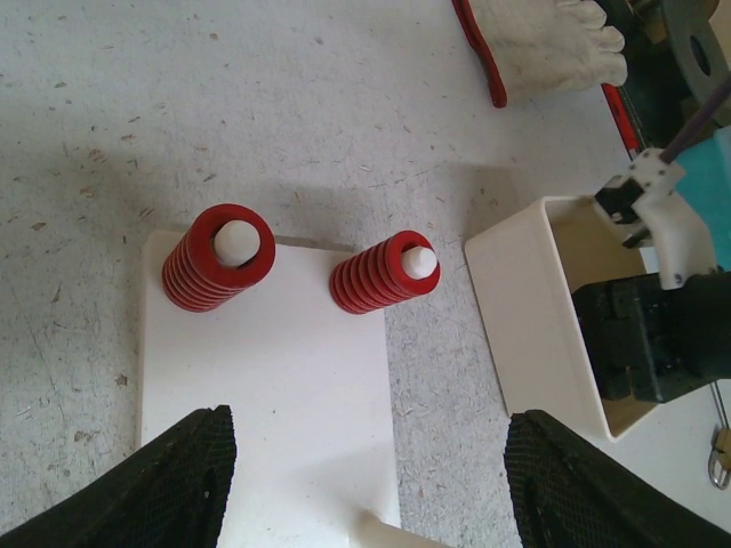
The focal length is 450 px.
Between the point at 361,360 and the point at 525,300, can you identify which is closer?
the point at 361,360

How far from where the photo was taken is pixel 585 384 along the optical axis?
233 mm

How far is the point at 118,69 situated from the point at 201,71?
1.57 inches

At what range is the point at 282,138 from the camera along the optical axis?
0.25m

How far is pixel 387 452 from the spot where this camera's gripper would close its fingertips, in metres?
0.14

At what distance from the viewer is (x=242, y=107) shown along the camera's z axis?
0.789ft

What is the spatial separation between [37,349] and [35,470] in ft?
0.14

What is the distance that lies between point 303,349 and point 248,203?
0.08 m

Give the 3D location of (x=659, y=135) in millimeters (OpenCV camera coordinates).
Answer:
(355, -178, 544)

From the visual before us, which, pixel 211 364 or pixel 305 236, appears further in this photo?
pixel 305 236

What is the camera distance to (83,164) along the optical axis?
0.622 ft

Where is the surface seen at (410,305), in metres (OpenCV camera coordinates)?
(0.024, 0.016, 0.278)

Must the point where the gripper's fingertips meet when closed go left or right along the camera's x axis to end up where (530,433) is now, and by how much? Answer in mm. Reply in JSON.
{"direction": "right", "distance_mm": 31}

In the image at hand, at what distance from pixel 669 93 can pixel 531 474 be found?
0.64 meters

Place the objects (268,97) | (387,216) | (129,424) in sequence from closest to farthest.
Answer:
(129,424)
(268,97)
(387,216)

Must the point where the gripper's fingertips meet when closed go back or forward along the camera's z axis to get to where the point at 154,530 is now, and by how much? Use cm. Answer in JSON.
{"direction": "back", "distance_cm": 3.1}

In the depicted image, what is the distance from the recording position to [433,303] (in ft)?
0.95

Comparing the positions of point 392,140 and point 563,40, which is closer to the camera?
point 392,140

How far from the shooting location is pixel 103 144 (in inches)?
7.71

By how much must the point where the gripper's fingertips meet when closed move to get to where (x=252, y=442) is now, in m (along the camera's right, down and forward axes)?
(-0.052, 0.037, 0.096)

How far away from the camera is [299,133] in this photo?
0.846 feet

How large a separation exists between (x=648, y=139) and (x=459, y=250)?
0.38m

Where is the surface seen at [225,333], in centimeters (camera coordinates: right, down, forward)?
(-6.4, 2.4, 19.5)

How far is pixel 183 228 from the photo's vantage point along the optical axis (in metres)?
0.21

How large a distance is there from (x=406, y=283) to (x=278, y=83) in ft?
0.49

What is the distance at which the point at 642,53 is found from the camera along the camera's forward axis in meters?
0.53

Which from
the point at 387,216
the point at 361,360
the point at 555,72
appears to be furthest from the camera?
the point at 555,72
